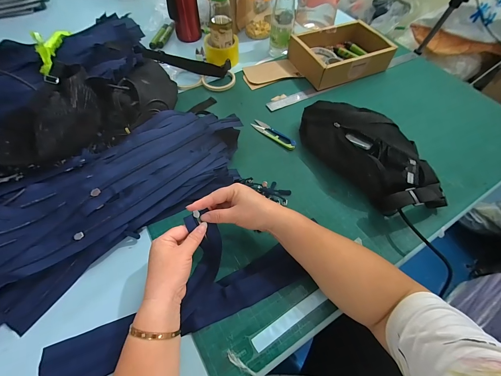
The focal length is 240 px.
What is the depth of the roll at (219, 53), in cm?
68.2
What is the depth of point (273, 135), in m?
0.549
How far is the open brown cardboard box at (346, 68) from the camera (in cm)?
67.5
